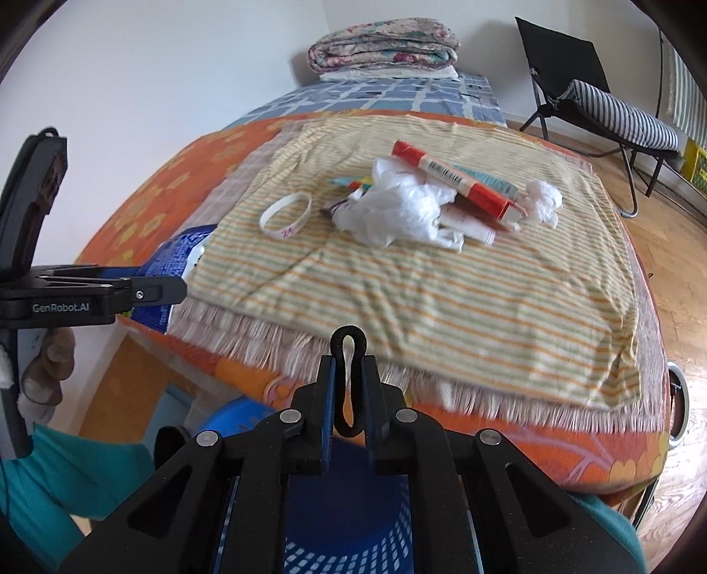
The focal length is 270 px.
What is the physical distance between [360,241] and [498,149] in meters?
0.319

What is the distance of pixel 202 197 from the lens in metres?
0.411

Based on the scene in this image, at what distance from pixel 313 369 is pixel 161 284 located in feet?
0.410

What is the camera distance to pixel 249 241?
0.287 metres

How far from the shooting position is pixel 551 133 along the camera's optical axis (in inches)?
43.92

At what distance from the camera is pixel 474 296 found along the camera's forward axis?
0.206 meters

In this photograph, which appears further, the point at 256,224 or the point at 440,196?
the point at 256,224

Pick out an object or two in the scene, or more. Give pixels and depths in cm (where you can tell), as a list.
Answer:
- crumpled white plastic bag (398,213): 19.4 cm
- basket (354,551)
- wrapper (177,252): 17.2 cm
- striped cloth (442,300): 20.8 cm
- red box (454,180): 22.5 cm
- striped cushion (618,115)

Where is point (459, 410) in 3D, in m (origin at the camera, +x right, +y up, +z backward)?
(0.077, -0.081, -0.165)

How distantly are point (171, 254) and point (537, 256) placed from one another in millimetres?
321

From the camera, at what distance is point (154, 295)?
137 mm

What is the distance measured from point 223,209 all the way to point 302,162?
0.462ft

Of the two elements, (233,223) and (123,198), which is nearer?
(233,223)

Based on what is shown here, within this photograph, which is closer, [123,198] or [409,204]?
[409,204]

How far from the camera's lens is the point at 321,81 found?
1.138 metres

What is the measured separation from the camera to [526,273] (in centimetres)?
21.2

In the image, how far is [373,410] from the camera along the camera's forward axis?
0.078 metres

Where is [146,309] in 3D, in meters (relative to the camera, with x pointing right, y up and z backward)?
(-0.144, -0.011, -0.157)
